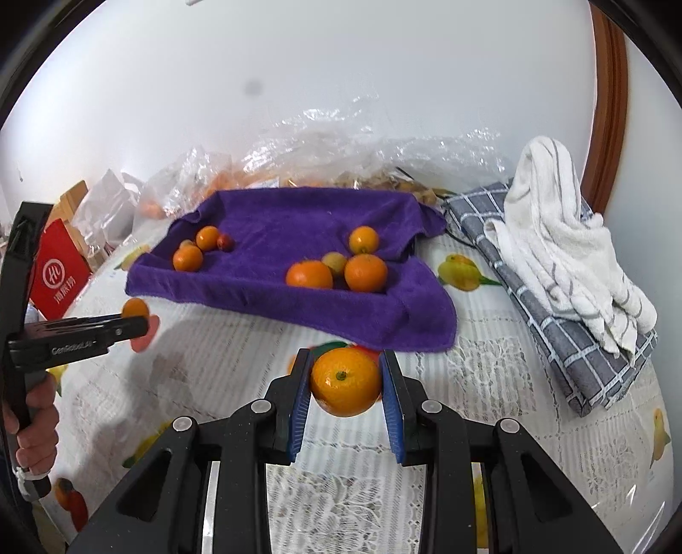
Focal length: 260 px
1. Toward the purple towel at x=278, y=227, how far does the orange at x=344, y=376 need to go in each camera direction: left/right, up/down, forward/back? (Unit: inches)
3.7 inches left, 4.8 inches up and 9.7 inches forward
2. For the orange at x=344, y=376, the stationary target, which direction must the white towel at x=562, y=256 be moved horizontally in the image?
left
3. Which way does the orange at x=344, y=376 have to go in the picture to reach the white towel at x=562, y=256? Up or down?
up
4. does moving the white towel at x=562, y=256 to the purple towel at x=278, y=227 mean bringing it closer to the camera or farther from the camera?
farther
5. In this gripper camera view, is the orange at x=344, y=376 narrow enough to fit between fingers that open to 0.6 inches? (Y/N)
N
